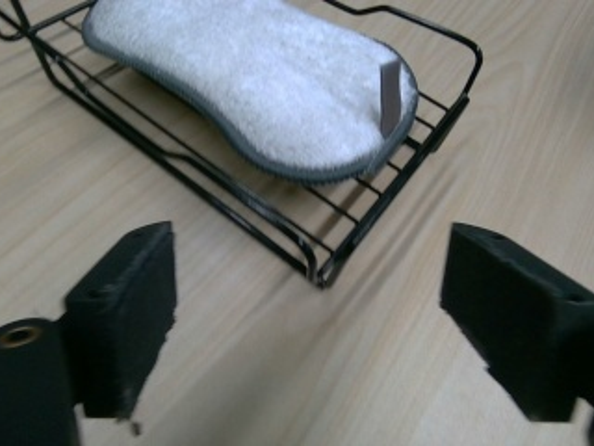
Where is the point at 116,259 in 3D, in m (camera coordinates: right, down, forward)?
(-0.036, 0.007, 0.078)

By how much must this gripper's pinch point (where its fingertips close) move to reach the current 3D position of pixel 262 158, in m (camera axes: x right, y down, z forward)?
(-0.017, -0.033, 0.048)

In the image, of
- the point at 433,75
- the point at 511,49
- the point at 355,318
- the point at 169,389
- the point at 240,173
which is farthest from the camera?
the point at 511,49

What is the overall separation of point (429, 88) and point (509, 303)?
0.219m

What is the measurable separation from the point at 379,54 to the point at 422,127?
0.070 meters

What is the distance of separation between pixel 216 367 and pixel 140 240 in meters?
0.091

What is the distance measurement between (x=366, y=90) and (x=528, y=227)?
0.117 metres

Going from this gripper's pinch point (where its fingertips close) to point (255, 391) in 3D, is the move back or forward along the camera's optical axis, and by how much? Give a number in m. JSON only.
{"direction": "forward", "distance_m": 0.043}

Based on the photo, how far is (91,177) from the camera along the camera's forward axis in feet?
0.643

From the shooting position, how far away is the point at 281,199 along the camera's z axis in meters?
0.204

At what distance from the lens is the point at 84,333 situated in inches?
2.56

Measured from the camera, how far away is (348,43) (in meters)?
0.190

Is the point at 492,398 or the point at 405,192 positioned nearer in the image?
the point at 492,398

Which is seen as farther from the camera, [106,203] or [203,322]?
[106,203]

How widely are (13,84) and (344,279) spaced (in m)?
0.216

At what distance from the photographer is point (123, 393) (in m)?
0.069

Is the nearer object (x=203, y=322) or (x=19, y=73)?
(x=203, y=322)

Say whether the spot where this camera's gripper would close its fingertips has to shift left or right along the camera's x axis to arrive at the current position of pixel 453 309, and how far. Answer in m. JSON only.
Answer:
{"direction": "right", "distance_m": 0.034}

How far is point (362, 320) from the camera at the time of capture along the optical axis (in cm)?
17.8

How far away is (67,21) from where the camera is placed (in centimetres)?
25.7

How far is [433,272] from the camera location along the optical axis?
0.196m

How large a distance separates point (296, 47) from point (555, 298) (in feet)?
0.503

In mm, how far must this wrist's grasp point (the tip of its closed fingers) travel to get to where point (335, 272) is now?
53

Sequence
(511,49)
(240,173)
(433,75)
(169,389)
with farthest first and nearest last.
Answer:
(511,49)
(433,75)
(240,173)
(169,389)

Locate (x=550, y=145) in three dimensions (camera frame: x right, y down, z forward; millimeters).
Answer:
(155, -47, 255)

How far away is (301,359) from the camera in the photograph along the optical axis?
6.52 inches

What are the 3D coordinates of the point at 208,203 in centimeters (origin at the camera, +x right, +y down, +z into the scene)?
(-4.4, -1.0, 19.7)
